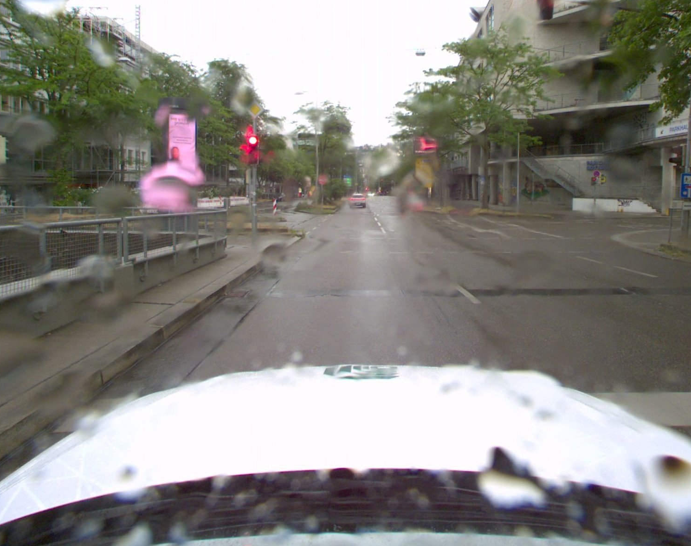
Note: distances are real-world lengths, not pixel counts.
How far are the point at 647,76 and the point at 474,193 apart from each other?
2089 inches

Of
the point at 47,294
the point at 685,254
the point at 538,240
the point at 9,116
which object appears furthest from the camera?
the point at 9,116

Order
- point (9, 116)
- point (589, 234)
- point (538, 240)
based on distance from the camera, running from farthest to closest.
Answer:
1. point (9, 116)
2. point (589, 234)
3. point (538, 240)

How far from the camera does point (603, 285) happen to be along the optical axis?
7681 millimetres

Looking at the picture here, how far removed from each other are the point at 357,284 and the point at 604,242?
10602mm

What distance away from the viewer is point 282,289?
7851 mm

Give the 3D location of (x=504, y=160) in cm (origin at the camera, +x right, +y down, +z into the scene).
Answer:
(1628, -1121, 4431)

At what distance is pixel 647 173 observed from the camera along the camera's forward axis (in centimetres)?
3508

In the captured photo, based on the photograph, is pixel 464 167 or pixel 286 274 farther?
pixel 464 167

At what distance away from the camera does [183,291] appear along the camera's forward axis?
6.87 meters

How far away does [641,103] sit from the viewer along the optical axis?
33.3m

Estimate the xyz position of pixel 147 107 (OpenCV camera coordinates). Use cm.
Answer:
(-1573, -1293, 3451)

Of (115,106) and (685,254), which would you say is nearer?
(685,254)

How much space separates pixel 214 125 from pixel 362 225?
33280 mm

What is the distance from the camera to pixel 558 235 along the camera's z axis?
1720cm

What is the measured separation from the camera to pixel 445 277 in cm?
858

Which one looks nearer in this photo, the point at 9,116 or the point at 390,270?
the point at 390,270

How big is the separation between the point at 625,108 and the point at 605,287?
36891 millimetres

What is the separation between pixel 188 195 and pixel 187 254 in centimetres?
946

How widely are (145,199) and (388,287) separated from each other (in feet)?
113

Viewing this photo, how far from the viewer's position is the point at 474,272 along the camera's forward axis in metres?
9.18

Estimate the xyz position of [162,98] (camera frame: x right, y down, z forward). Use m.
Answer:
(-6.71, -6.29, 15.86)

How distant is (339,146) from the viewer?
48215 millimetres
